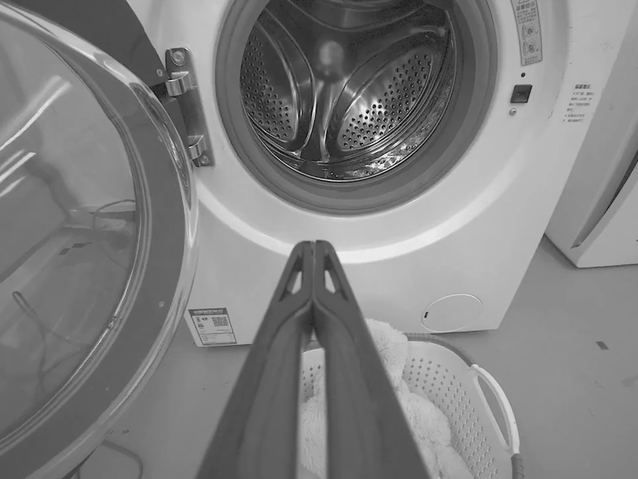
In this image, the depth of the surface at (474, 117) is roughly 40 cm.
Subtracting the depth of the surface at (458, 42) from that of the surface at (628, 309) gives 34 cm.
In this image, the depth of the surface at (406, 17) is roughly 53 cm.
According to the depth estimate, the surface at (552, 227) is 87 cm from the camera.
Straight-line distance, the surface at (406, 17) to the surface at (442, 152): 27 cm.
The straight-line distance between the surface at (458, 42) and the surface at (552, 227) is 72 cm.
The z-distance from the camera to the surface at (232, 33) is 34 cm.
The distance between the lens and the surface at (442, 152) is 44 cm.
